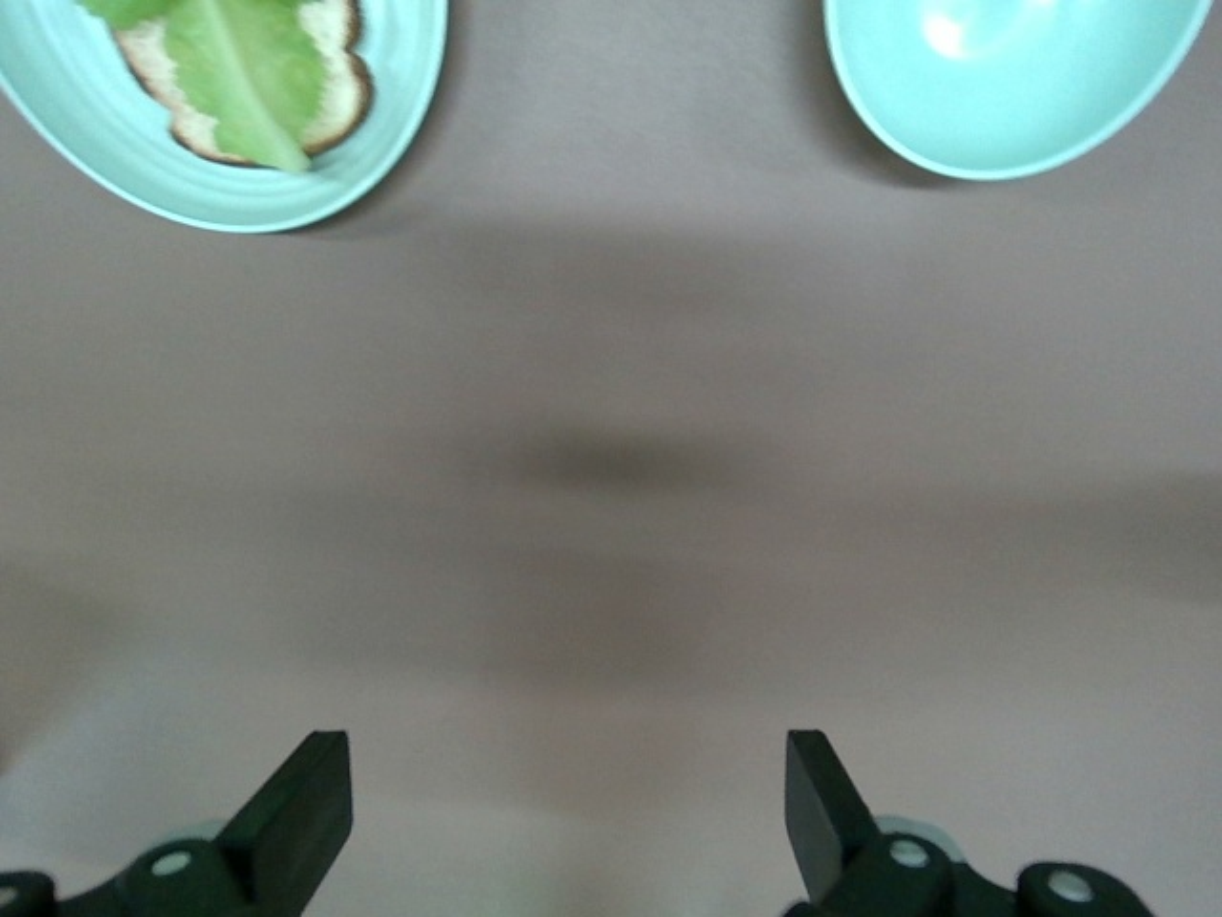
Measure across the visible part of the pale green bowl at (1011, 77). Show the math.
Real size ≈ 11.5 cm
Edges: (842, 90), (1159, 90)
Apparent size = 1159 - 842 = 317 px
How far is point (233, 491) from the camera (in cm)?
41.5
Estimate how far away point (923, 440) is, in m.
0.390
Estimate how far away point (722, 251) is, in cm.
35.4
